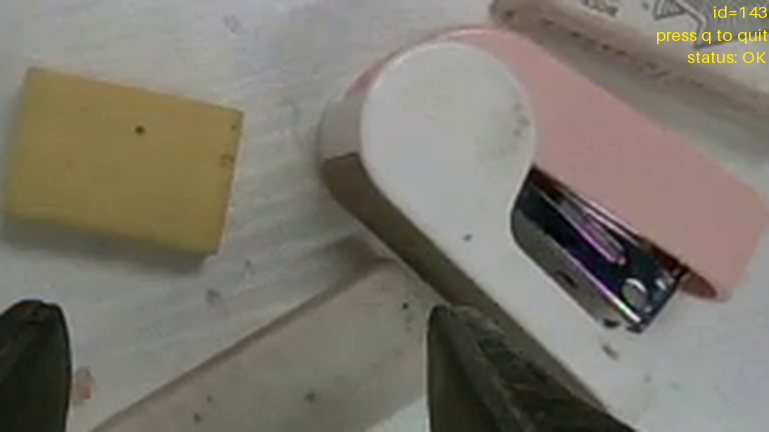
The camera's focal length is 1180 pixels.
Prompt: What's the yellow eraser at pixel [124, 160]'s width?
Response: 0.8 in

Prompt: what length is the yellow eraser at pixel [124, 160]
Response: 1.2 in

